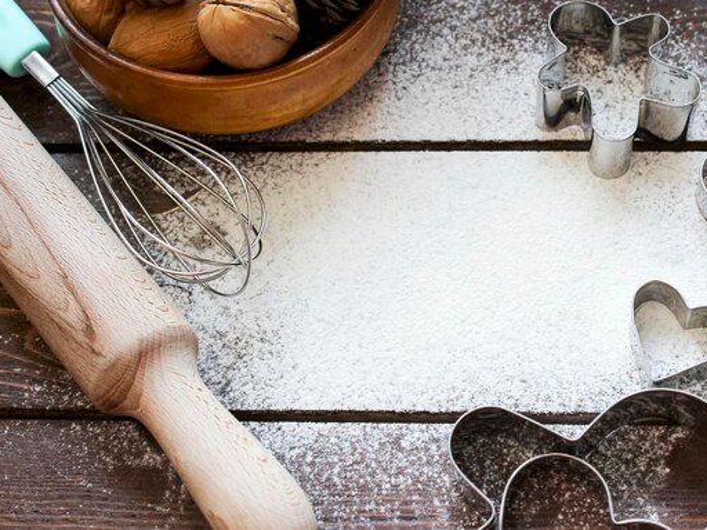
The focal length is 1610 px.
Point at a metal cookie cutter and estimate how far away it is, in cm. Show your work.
Location: (616, 44)
Opposite edges: (557, 7), (662, 140)
Span in the image = √((662 − 557)² + (140 − 7)²) = 169 px
Actual span ≈ 6.8 cm
Depth = focal length × actual span ÷ span in the image = 1610 × 6.8 ÷ 169 = 64.8 cm
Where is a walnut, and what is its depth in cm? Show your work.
Location: (163, 37)
Opposite edges: (115, 31), (203, 44)
Span in the image = √((203 − 115)² + (44 − 31)²) = 89 px
Actual span ≈ 3.4 cm
Depth = focal length × actual span ÷ span in the image = 1610 × 3.4 ÷ 89 = 61.5 cm
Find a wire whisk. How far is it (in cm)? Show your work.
Location: (167, 184)
Opposite edges: (24, 60), (250, 272)
Span in the image = √((250 − 24)² + (272 − 60)²) = 310 px
Actual span ≈ 12.2 cm
Depth = focal length × actual span ÷ span in the image = 1610 × 12.2 ÷ 310 = 63.4 cm
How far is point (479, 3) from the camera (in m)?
0.682
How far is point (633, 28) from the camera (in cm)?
65.5
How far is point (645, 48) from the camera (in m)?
0.663
